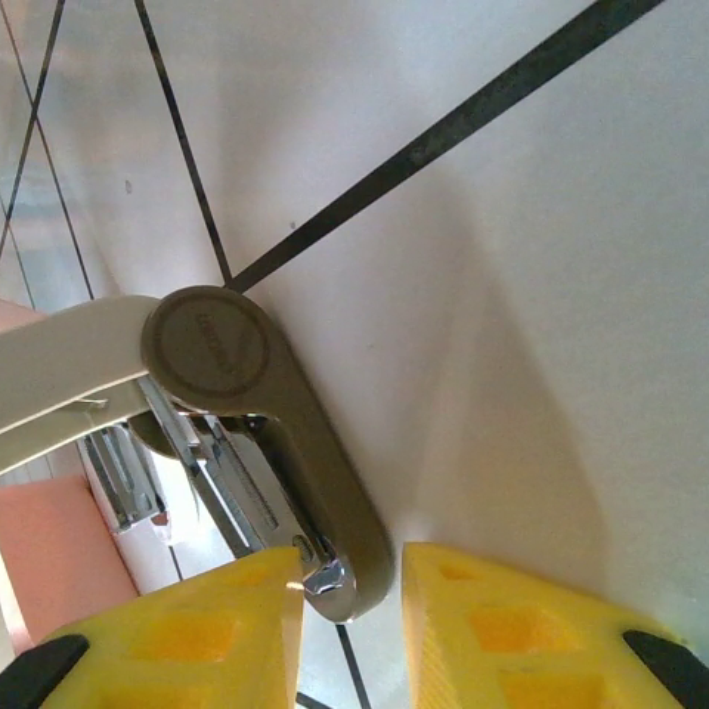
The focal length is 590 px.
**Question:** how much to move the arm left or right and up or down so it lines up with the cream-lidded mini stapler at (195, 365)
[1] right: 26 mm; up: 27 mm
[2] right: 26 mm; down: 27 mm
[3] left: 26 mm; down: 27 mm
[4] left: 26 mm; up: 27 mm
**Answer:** 4

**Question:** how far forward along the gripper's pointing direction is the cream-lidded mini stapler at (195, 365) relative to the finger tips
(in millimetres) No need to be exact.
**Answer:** 21 mm

